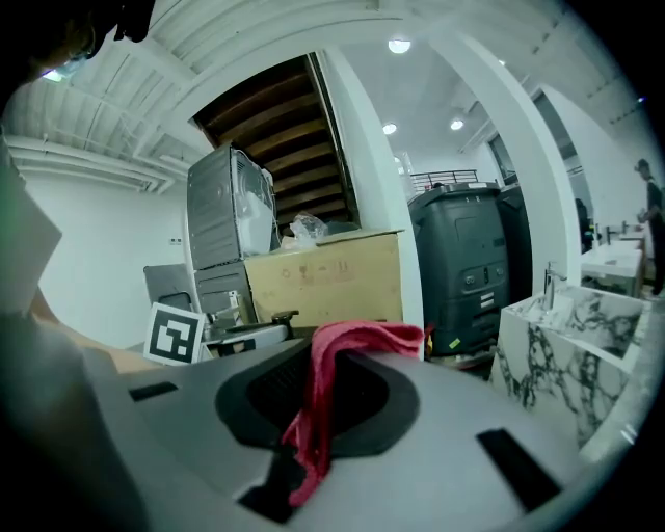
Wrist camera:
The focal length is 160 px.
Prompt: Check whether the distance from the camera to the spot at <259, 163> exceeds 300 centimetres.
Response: Nope

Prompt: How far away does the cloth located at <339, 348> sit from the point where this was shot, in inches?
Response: 3.8 inches, roughly.

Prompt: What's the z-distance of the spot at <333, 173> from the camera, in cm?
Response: I'd estimate 173.9 centimetres.

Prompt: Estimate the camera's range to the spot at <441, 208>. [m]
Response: 0.659 metres.

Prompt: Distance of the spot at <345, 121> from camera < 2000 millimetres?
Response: Yep

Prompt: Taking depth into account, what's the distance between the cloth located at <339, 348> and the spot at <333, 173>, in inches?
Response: Close to 79.7 inches.

